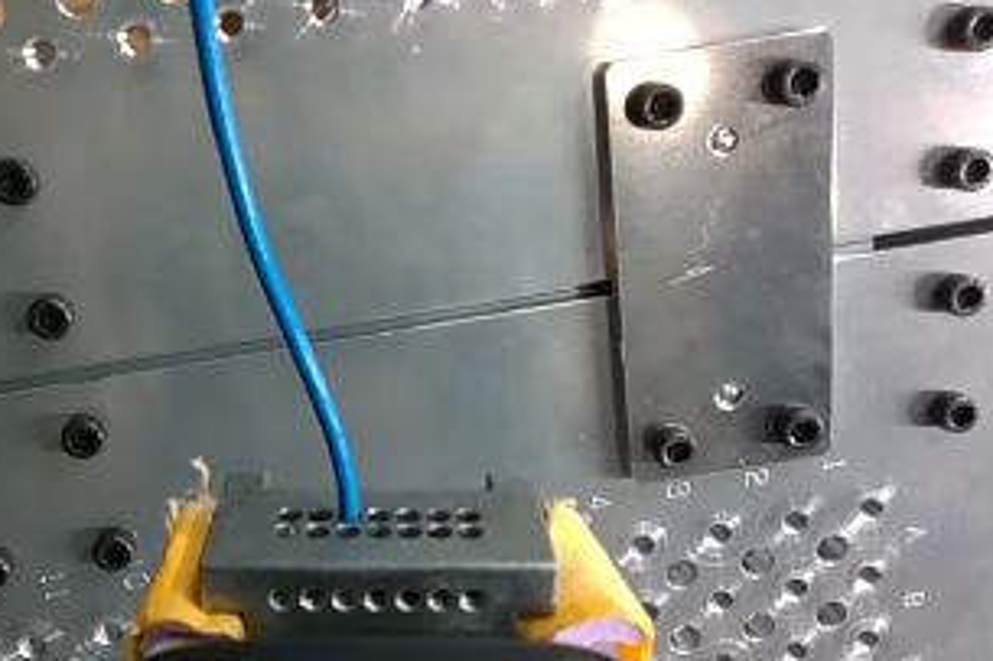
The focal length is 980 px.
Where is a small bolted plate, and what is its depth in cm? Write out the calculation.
Location: (721, 177)
Edges: (712, 47), (741, 462)
Size in the image = √((741 − 712)² + (462 − 47)²) = 416 px
Actual size ≈ 9.7 cm
Distance = focal length × actual size / size in the image = 980 × 9.7 / 416 = 22.9 cm
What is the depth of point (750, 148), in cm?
21.7
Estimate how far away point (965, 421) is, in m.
0.24
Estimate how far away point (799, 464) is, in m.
0.25
